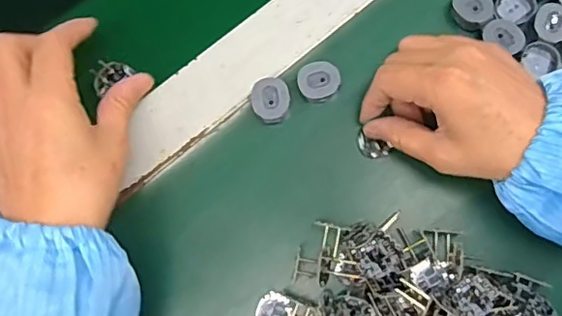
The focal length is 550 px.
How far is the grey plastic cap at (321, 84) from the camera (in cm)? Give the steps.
Endpoints: (296, 81), (341, 81)
Real size: about 3.0 cm
Size in the image = 341 - 296 = 45 px
Distance from the camera = focal length * real size / size in the image = 550 * 3.0 / 45 = 36.7 cm
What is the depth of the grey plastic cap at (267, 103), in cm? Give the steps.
Endpoints: (270, 77), (270, 124)
Real size: about 3.2 cm
Size in the image = 124 - 77 = 47 px
Distance from the camera = focal length * real size / size in the image = 550 * 3.2 / 47 = 37.4 cm
